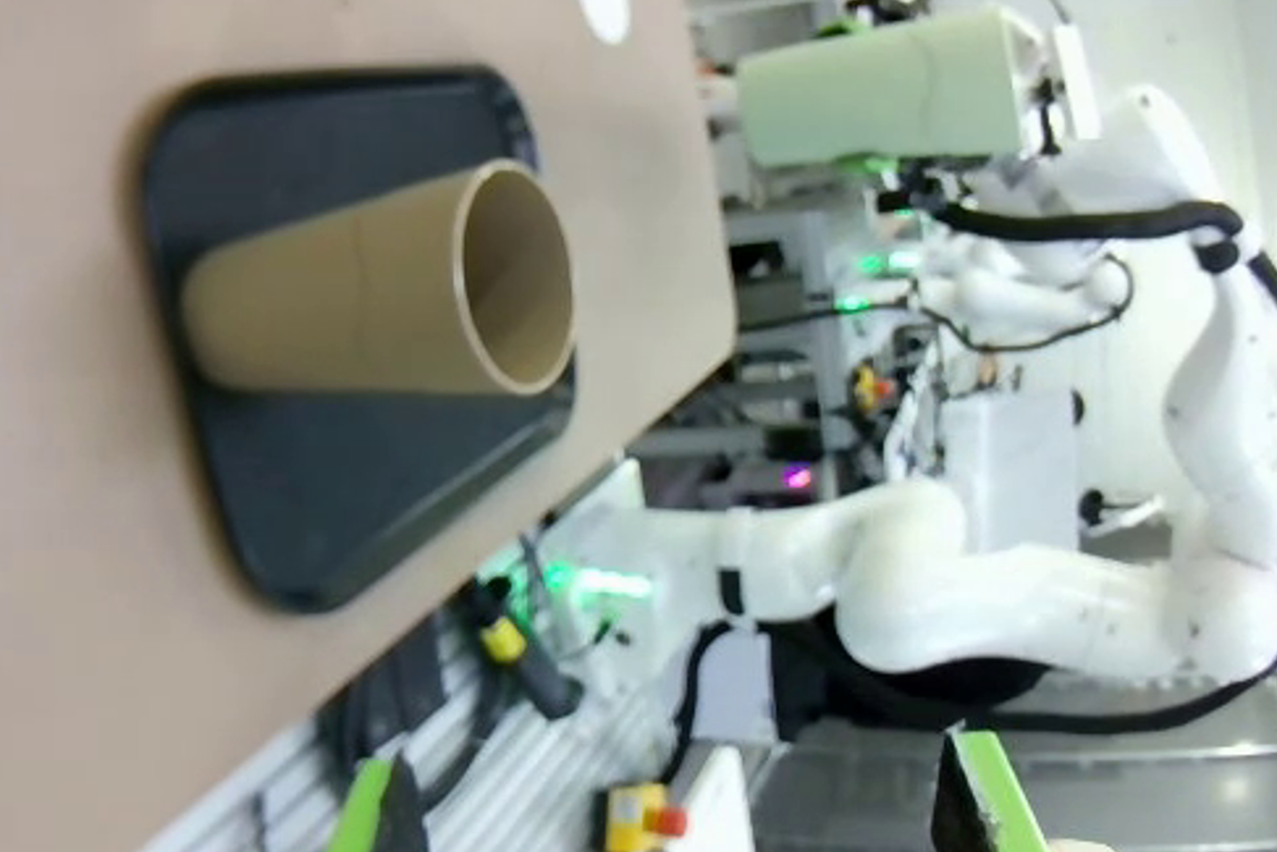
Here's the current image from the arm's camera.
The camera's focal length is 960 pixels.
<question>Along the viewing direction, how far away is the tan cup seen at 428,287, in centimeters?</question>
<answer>31 centimeters</answer>
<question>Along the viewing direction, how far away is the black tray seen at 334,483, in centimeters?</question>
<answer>48 centimeters</answer>
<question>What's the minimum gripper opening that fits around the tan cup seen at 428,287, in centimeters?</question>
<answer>7 centimeters</answer>
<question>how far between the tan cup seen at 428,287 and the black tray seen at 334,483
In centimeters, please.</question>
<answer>20 centimeters</answer>
